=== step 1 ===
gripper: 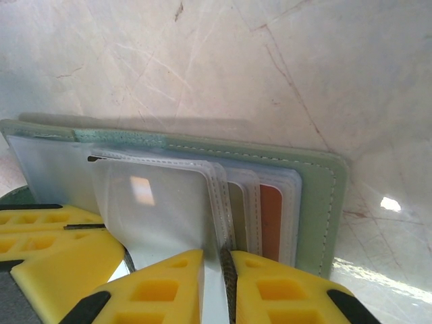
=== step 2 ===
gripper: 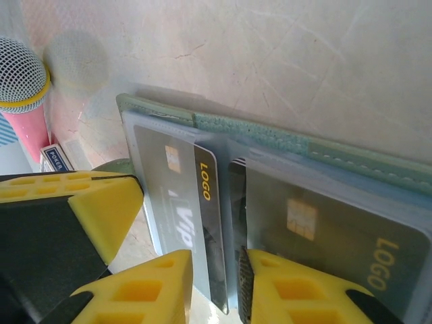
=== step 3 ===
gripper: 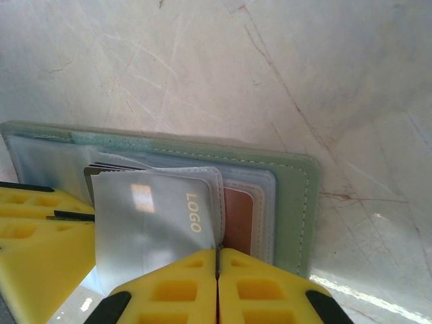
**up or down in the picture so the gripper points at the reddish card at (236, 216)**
Up.

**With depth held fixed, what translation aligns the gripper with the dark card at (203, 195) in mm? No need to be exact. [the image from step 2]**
Left by 5 mm / up by 16 mm.

